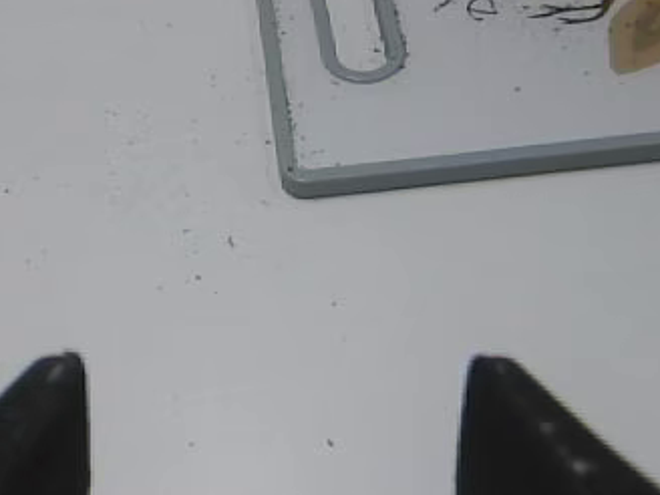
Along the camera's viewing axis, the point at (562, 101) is 17.8 inches out.
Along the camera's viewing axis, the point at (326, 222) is 16.6 inches out.
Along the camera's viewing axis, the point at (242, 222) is 16.5 inches out.
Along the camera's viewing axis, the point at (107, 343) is 15.1 inches out.
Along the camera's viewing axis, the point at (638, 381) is 14.9 inches out.
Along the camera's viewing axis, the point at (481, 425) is 4.4 inches out.
